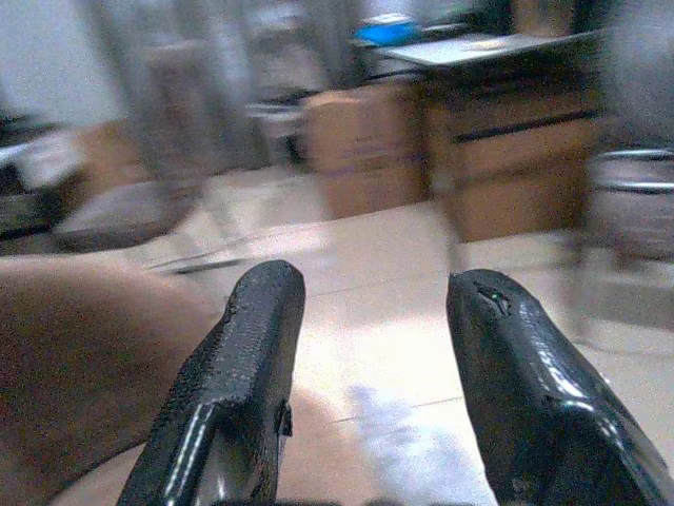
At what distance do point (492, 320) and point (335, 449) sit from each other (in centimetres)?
57.9

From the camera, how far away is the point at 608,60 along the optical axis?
954 millimetres

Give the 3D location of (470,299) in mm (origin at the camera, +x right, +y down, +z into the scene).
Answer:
(25, 9, 83)

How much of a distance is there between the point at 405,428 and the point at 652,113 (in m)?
0.850

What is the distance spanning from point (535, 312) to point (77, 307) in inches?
25.95

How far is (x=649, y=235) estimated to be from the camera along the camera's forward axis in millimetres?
894

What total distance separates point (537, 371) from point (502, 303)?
0.017m

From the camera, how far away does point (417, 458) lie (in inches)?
23.22

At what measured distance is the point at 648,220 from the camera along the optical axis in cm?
89.2

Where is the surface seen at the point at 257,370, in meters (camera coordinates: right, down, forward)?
(-0.012, 0.017, 0.064)

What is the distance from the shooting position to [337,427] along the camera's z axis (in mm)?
636

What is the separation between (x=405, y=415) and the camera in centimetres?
63.9

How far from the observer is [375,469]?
23.09 inches

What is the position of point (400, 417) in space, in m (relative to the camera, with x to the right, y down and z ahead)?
(0.090, 0.244, 0.638)

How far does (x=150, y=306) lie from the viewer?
629mm

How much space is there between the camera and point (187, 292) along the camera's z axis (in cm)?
67.7

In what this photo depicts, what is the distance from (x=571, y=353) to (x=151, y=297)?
25.61 inches
